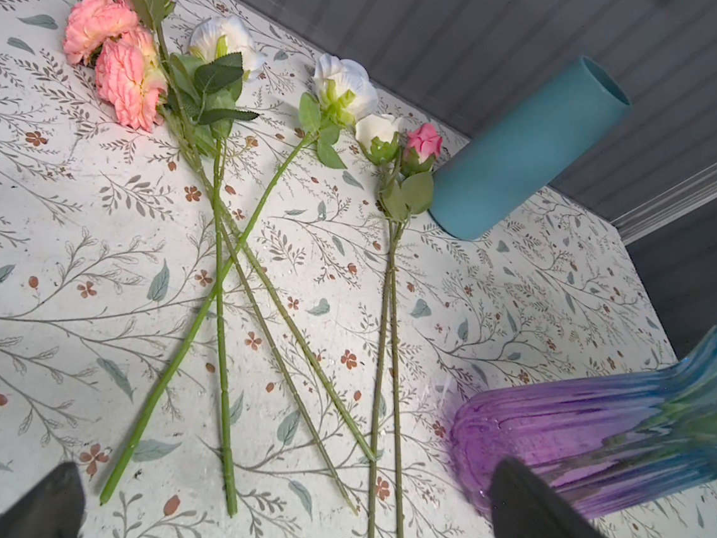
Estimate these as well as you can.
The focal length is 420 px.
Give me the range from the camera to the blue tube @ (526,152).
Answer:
Looks like 49 cm.
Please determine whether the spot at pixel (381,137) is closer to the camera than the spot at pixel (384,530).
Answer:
No.
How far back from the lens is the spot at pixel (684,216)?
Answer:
Approximately 93 cm.
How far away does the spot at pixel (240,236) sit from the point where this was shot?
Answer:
Around 36 cm.
